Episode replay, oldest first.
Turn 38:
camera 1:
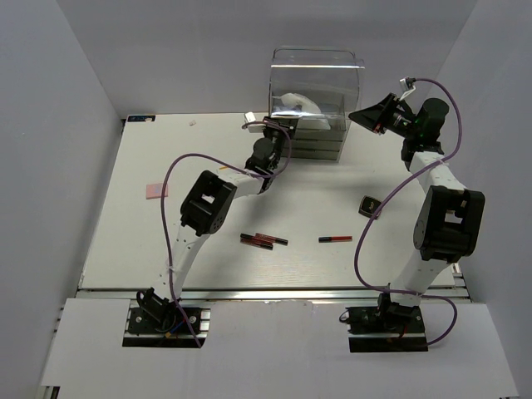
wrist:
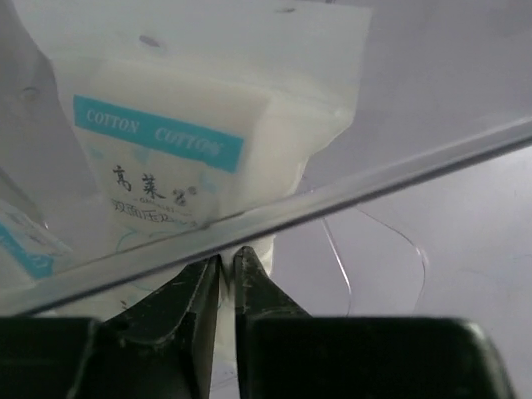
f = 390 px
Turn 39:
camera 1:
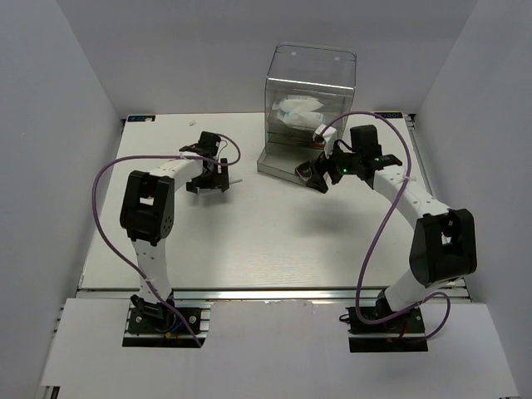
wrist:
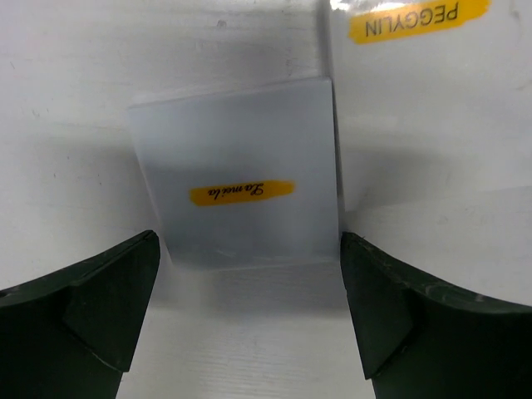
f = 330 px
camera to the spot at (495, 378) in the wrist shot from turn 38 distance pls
1.2 inches from the camera.
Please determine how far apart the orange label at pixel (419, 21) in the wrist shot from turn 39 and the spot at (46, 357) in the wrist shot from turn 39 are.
My estimate is 5.7 inches.
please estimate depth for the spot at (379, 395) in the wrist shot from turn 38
It's 1.2 inches away.
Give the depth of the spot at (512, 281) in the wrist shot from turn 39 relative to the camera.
Close to 6.1 inches.
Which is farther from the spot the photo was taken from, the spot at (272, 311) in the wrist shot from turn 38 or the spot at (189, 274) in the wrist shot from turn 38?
The spot at (189, 274) in the wrist shot from turn 38 is the more distant one.
